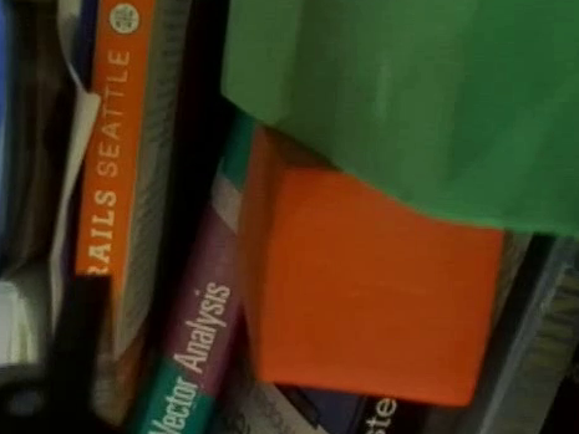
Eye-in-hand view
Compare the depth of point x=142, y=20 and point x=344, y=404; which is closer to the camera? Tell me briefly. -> Between point x=142, y=20 and point x=344, y=404, the one closer to the camera is point x=142, y=20.
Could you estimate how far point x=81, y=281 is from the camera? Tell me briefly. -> In camera coordinates, point x=81, y=281 has a depth of 148 millimetres.
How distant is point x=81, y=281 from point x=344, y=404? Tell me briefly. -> The straight-line distance between point x=344, y=404 and point x=81, y=281 is 134 millimetres.
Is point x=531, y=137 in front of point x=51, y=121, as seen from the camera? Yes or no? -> Yes.
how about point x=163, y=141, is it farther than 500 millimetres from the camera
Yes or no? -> No.
